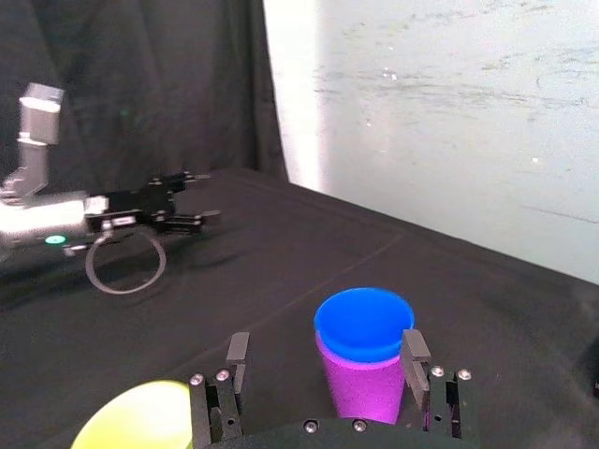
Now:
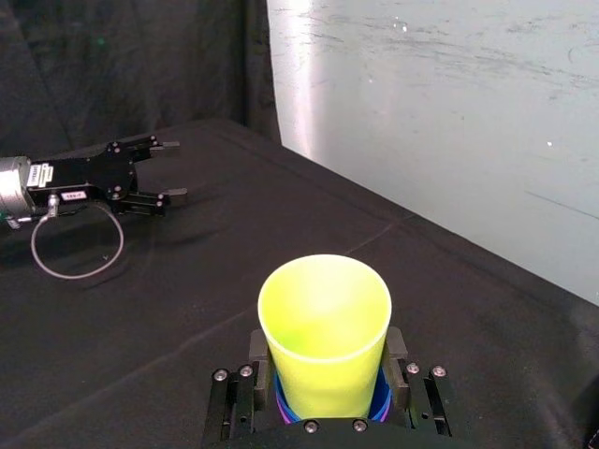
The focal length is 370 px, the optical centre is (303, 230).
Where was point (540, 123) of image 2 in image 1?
[523, 143]
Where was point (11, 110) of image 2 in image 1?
[55, 169]
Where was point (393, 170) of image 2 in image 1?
[397, 202]
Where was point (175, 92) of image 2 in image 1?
[194, 146]
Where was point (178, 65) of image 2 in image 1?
[196, 123]
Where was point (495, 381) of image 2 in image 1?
[508, 347]
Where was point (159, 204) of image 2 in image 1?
[197, 223]
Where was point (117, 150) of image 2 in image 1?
[158, 182]
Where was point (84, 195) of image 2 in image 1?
[132, 220]
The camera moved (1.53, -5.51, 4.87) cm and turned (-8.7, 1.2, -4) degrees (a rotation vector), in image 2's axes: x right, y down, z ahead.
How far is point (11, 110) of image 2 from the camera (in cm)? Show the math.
In image 1: (55, 169)
Lens distortion: small
Corrected for the turn = (55, 169) rotated by (8.7, -1.2, 4) degrees = (40, 89)
Disparity in x = 40 − 11 = 29 px
Pixels from centre = 40 − 303 = -263 px
Depth = (focal length × move right − pixels from centre × move ahead) ÷ disparity = (370 × 1.53 − (-263) × 4.87) ÷ 29 = (566.1 − (-1280.81)) ÷ 29 = 1846.91 ÷ 29 = 63.7 cm
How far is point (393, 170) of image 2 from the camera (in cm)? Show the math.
In image 1: (397, 202)
Lens distortion: small
Corrected for the turn = (397, 202) rotated by (8.7, -1.2, 4) degrees = (394, 151)
Disparity in y = 151 − 170 = -19 px
Pixels from centre = 151 − 230 = -79 px
Depth = (focal length × move down − pixels from centre × move ahead) ÷ disparity = (370 × (-5.51) − (-79) × 4.87) ÷ (-19) = (-2038.7 − (-384.73)) ÷ (-19) = -1653.97 ÷ (-19) = 87.1 cm
